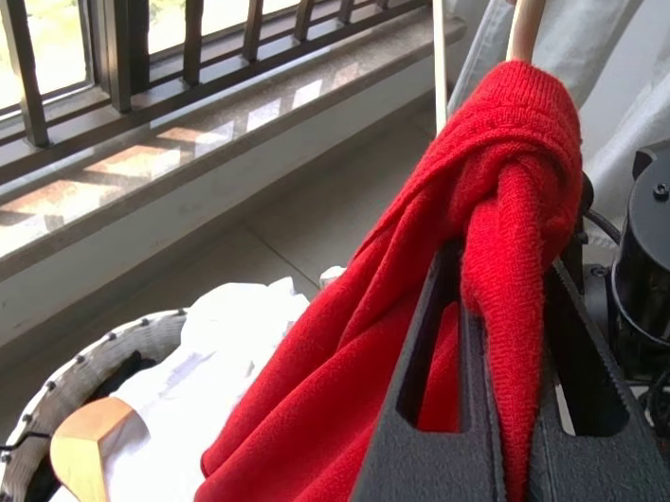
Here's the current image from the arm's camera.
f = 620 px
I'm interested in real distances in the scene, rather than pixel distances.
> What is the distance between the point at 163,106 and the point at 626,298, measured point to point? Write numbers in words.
Nine hundred thirty-three millimetres
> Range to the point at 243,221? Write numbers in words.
One thousand three hundred thirty-eight millimetres
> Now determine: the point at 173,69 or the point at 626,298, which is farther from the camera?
The point at 173,69
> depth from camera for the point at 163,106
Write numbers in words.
One thousand forty-seven millimetres
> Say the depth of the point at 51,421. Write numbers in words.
Seven hundred seven millimetres
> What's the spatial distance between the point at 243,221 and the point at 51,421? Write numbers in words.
Six hundred eighty-six millimetres
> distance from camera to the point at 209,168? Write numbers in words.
One thousand ninety-six millimetres
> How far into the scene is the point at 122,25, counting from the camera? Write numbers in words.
Eight hundred ninety-one millimetres
